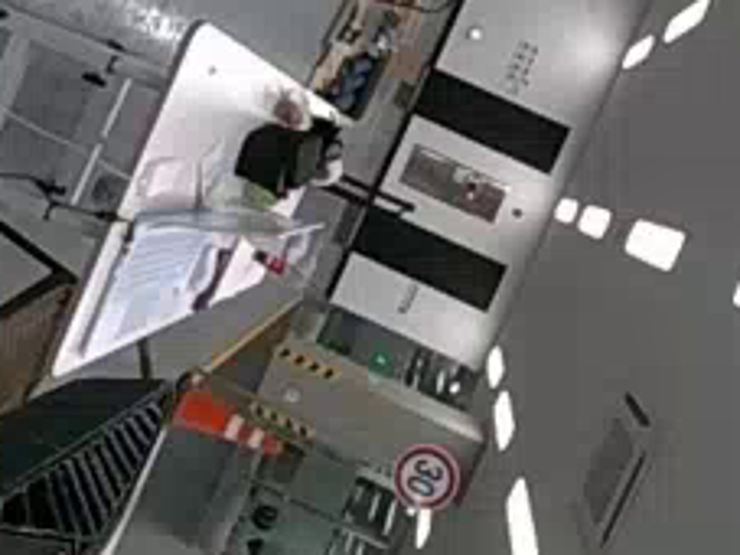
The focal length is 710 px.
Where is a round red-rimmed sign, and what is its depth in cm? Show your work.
Location: (425, 468)
Opposite edges: (396, 476), (458, 476)
Size in pixels = 458 - 396 = 62 px
Real size: about 44.2 cm
Distance from the camera = focal length * real size / size in pixels = 710 * 44.2 / 62 = 506.2 cm
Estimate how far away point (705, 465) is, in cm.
315.0
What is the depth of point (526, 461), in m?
5.834
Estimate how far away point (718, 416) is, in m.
3.235
